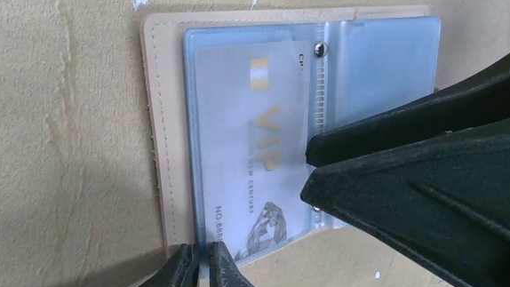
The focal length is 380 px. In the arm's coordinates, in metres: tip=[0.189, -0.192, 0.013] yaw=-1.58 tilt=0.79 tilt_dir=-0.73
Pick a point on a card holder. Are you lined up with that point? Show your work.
Card holder: pixel (289, 80)
Where the gripper would land, going straight down: (200, 248)
Offset right in the image ~ 0.039 m
Offset up in the image ~ 0.063 m
Image right, in the arm's axes = (cos(yaw), sin(yaw)) = (cos(-1.58), sin(-1.58)) = (-0.009, -1.000)
Image up, in the arm's axes = (-sin(yaw), cos(yaw)) = (1.000, -0.009)
Move = offset right * image right + offset up * image up = 0.039 * (-0.009, -1.000) + 0.063 * (1.000, -0.009) = (0.063, -0.040) m
New position = tip + move = (0.189, -0.192) + (0.063, -0.040) = (0.252, -0.232) m
Length of the move = sqrt(0.063**2 + (-0.040)**2) = 0.075 m
Lined up (within 0.02 m)? 0.075 >= 0.02, so no
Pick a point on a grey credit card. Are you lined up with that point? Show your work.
Grey credit card: pixel (250, 75)
Where the gripper would land, going straight down: (200, 248)
Offset right in the image ~ 0.020 m
Offset up in the image ~ 0.065 m
Image right, in the arm's axes = (cos(yaw), sin(yaw)) = (cos(-1.58), sin(-1.58)) = (-0.009, -1.000)
Image up, in the arm's axes = (-sin(yaw), cos(yaw)) = (1.000, -0.009)
Move = offset right * image right + offset up * image up = 0.020 * (-0.009, -1.000) + 0.065 * (1.000, -0.009) = (0.065, -0.021) m
New position = tip + move = (0.189, -0.192) + (0.065, -0.021) = (0.254, -0.213) m
Length of the move = sqrt(0.065**2 + (-0.021)**2) = 0.068 m
Lined up (within 0.02 m)? 0.068 >= 0.02, so no
